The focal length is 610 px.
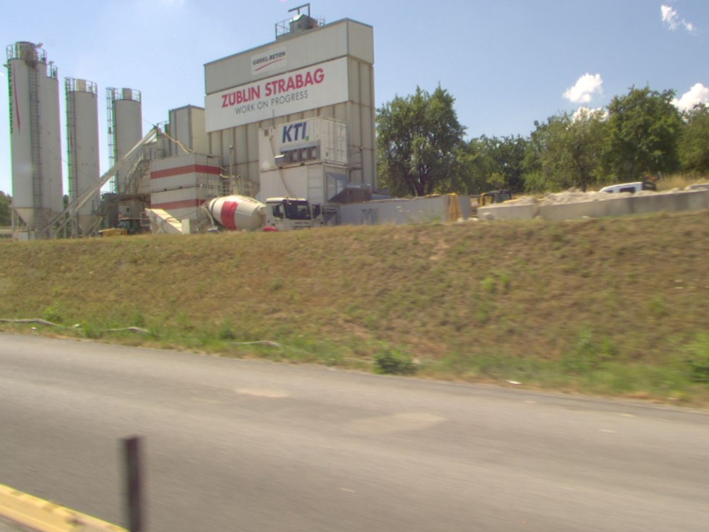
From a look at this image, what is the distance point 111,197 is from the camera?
5744 centimetres

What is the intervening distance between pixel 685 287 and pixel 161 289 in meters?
14.1

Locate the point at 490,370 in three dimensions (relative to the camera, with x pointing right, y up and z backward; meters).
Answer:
(2.11, -1.56, -9.25)

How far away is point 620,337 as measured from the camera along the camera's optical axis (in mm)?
10112

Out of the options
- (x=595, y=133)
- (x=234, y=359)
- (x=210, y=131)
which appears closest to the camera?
(x=234, y=359)

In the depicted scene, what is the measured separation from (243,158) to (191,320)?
36977mm

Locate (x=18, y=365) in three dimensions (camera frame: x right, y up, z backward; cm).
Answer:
(-502, -144, -953)

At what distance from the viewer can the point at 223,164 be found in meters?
52.3

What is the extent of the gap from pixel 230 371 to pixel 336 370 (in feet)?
5.05

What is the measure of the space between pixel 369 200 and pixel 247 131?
14491mm

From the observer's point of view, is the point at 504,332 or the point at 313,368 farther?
the point at 504,332

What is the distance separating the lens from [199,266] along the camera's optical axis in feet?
61.2

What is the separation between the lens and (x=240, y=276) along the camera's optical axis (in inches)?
664

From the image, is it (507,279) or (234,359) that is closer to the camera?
(234,359)

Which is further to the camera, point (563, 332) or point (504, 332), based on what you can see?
point (504, 332)

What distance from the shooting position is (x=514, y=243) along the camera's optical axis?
13983mm

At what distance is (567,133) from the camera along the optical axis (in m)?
46.4

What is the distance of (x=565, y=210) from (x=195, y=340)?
10198 millimetres

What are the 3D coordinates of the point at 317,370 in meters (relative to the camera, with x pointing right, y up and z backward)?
(-0.53, -1.46, -8.93)

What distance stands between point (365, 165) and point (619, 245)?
33.2m

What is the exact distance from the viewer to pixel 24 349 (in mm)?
11489

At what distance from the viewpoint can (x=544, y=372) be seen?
9101mm

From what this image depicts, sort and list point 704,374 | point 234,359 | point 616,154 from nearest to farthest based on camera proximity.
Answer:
point 704,374, point 234,359, point 616,154
